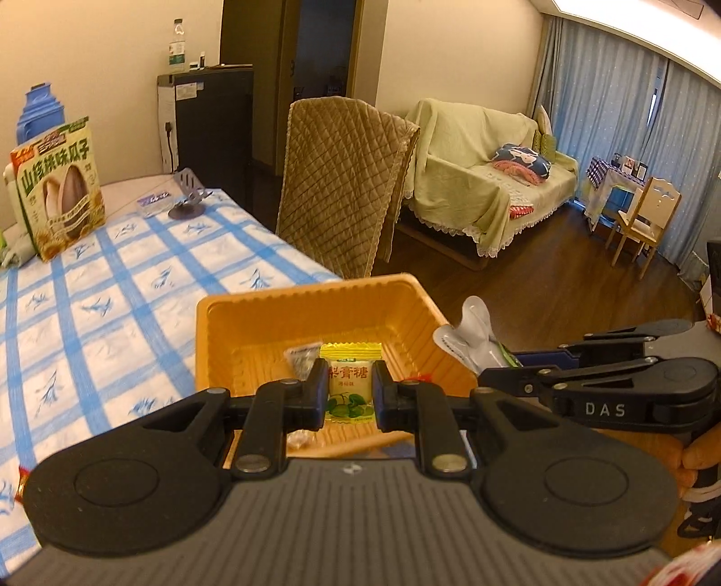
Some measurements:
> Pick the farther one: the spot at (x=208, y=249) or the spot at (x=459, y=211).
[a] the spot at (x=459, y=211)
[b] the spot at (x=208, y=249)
a
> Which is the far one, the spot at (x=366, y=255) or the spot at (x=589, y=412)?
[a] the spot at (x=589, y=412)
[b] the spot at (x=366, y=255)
b
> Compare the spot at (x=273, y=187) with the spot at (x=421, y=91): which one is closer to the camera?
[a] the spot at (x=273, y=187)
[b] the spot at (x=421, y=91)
b
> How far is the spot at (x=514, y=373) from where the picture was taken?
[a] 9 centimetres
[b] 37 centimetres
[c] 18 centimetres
c
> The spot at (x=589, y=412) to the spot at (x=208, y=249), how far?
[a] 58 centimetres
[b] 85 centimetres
a
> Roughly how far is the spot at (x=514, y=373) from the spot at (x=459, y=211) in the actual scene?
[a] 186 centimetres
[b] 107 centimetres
a
